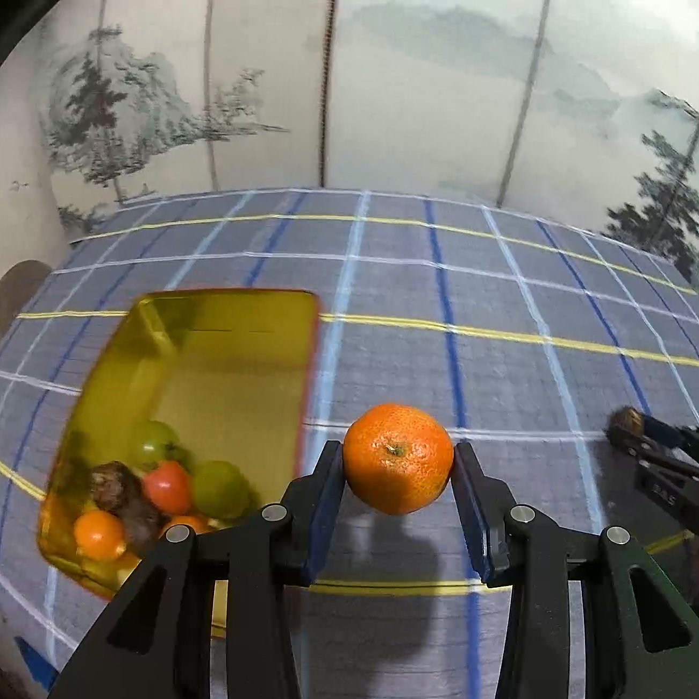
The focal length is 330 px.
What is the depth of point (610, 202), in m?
0.714
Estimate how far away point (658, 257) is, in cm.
58.1
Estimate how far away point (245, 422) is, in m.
0.220
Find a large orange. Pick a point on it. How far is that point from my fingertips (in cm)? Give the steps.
Where the fingertips would meet: pixel (395, 449), depth: about 13.1 cm
Large orange: pixel (399, 455), depth: about 10.4 cm
Ahead = object depth - fingertip depth = 10.4 - 13.1 = -2.7 cm
Right of the fingertips: about 0.1 cm
Down from the fingertips: about -0.5 cm
Distance = sqrt(ahead^2 + right^2 + down^2) = sqrt((-2.7)^2 + 0.1^2 + (-0.5)^2) = 2.7 cm
